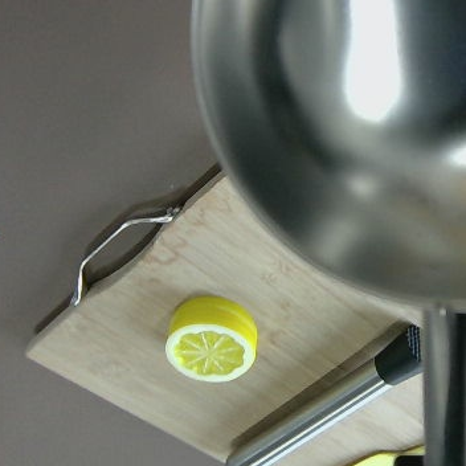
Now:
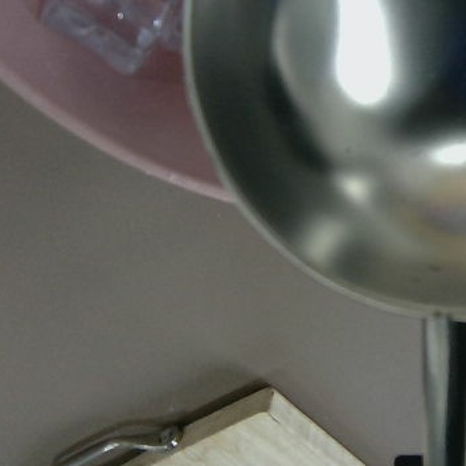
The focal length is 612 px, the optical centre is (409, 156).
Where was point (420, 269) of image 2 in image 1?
moved
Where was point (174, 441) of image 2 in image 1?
[176, 211]
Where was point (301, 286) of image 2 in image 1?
hidden
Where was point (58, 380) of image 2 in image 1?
[75, 165]
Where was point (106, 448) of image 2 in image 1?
[124, 225]
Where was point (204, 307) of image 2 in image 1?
[178, 73]
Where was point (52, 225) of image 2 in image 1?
[41, 3]
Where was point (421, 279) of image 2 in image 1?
moved
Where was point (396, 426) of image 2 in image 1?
hidden
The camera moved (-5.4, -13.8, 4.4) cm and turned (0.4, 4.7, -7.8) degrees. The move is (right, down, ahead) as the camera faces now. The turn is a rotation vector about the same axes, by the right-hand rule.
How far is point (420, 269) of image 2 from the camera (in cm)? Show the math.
Match in image 1: it moved, so can't triangulate
Estimated depth ≈ 10.8 cm
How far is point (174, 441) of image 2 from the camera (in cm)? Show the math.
Match in image 1: (176, 211)
Lens distortion: small
Corrected for the turn = (176, 211) rotated by (-0.4, -4.7, 7.8) degrees = (111, 181)
Disparity in y = 181 − 441 = -260 px
Pixels from centre = 181 − 156 = 25 px
Depth = (focal length × move down − pixels from centre × move ahead) / disparity = (612 × (-13.8) − 25 × 4.4) / (-260) = (-8445.6 − 110) / (-260) = -8555.6 / (-260) = 32.9 cm
